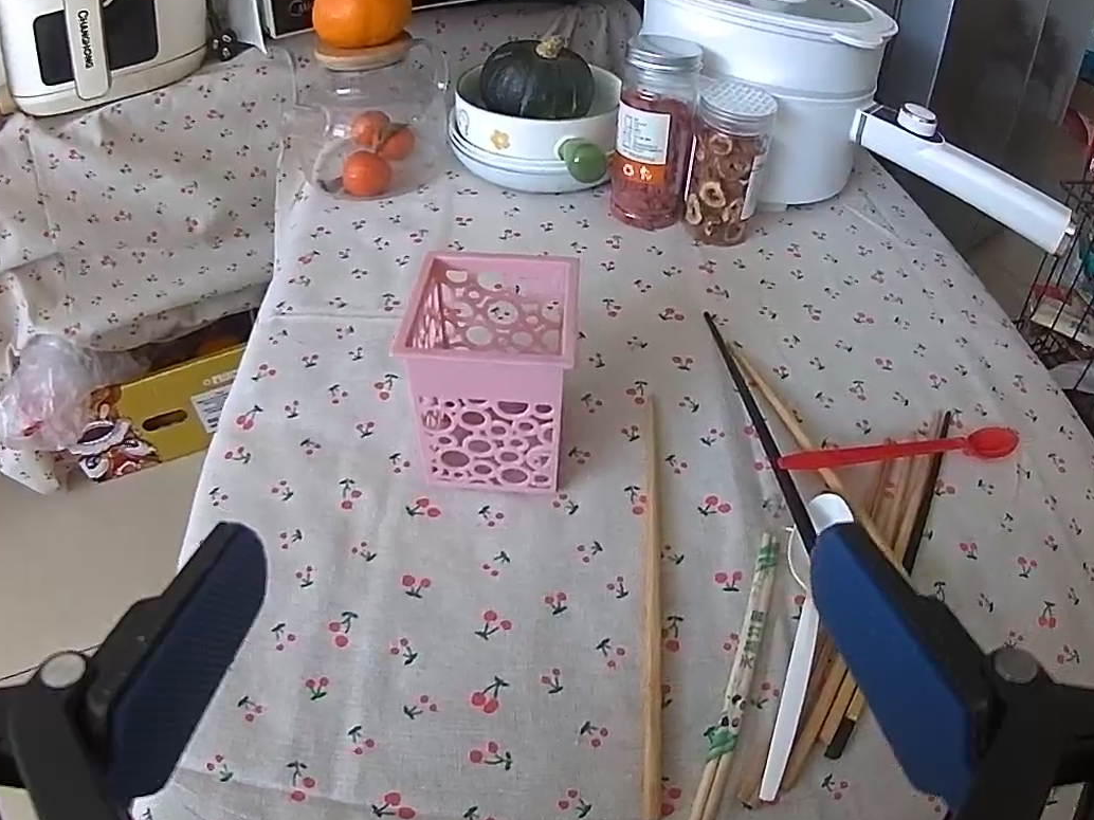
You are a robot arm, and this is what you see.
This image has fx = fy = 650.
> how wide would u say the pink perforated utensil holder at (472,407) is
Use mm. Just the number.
67
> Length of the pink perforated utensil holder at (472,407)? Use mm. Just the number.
117
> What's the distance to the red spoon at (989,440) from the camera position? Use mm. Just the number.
346
